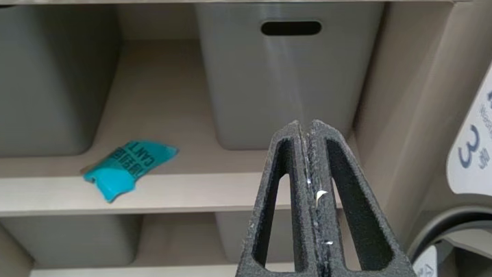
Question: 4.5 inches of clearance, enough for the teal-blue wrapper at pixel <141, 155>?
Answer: Yes

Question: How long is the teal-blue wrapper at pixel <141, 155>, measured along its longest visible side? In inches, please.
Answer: 4.8

